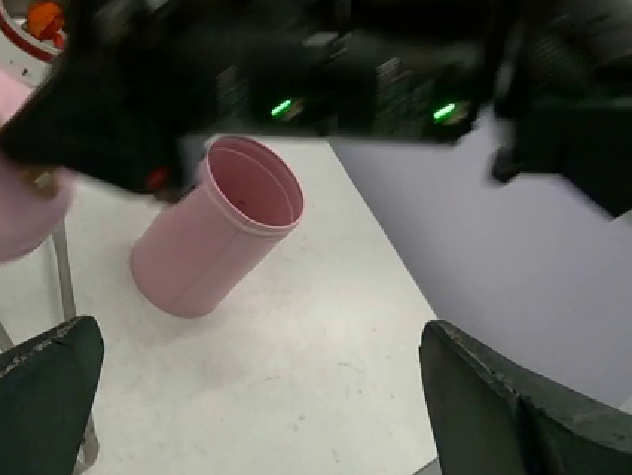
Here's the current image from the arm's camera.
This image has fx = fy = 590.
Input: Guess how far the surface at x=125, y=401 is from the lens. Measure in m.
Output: 0.482
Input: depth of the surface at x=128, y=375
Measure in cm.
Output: 49.7
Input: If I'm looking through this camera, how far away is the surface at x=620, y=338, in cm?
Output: 75.8
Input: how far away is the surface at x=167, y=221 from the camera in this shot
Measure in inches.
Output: 20.3
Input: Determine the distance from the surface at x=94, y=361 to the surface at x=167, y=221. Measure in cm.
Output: 38.1
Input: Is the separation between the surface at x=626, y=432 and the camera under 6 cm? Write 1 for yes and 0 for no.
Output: 0
